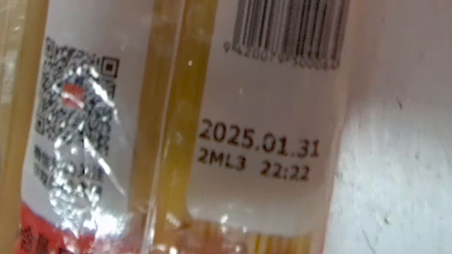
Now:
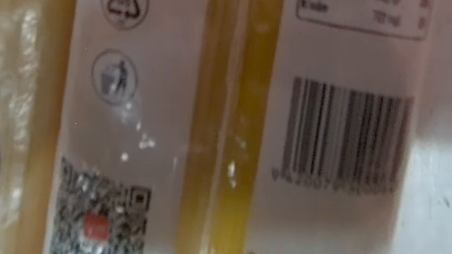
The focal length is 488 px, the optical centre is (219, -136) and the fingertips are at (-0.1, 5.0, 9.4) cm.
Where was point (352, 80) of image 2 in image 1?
out of view
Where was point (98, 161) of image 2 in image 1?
[75, 36]
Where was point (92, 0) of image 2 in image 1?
out of view
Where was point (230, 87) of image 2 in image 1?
out of view
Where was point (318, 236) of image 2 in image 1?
[266, 105]
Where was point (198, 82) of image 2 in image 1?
out of view
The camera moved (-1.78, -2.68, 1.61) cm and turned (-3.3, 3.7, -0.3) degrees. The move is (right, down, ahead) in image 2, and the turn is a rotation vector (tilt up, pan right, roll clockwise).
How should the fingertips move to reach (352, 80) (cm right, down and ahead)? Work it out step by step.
Match in image 1: out of view, so can't triangulate
Depth by eye ≈ 10.3 cm
Right of the camera ≈ 2.8 cm
Down from the camera ≈ 4.3 cm
From the fingertips = (right, down, depth) - fingertips = (2.8, 4.3, 10.3) - (-0.1, 5.0, 9.4) = (2.9, -0.7, 0.9) cm
Would the fingertips close on that exact spot? maybe
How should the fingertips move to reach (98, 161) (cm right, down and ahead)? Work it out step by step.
Match in image 1: (75, 36)
Lens distortion: small
With the camera's turn undone = (75, 36) rotated by (3.3, -3.7, 0.3) degrees = (42, 7)
Parallax in y = 7 - 161 = -154 px
Pixels from centre = 7 - (-136) = 143 px
Depth = (focal length · move down - pixels from centre · move ahead) / parallax = (488 · (-2.68) - 143 · 1.61) / (-154) = (-1307.84 - 230.23) / (-154) = -1538.07 / (-154) = 10.0 cm
Right of the camera ≈ -2.5 cm
Down from the camera ≈ 5.7 cm
From the fingertips = (right, down, depth) - fingertips = (-2.5, 5.7, 10.0) - (-0.1, 5.0, 9.4) = (-2.4, 0.7, 0.6) cm
Would the fingertips close on that exact spot? maybe
